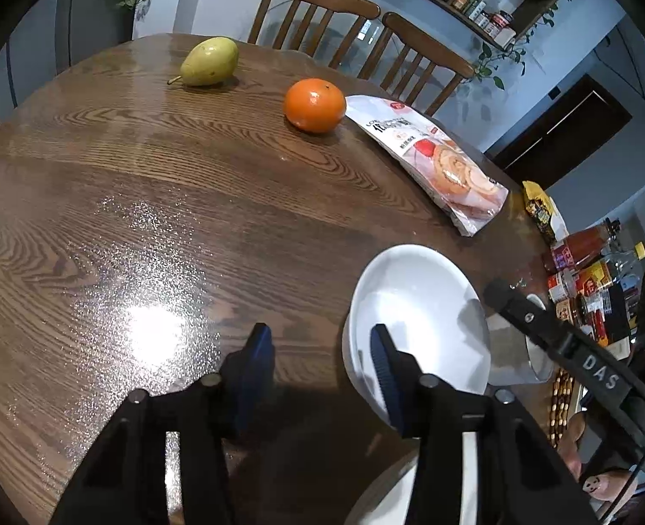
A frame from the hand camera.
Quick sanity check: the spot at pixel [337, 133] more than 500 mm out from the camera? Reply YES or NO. NO.
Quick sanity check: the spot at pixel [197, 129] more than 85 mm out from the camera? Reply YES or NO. YES.
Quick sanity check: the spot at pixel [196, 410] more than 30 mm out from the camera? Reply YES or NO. YES.
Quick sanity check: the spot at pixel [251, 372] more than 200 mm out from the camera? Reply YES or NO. NO.
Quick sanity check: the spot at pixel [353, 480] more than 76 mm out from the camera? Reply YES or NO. YES.
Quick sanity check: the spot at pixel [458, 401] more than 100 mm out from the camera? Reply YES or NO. NO.
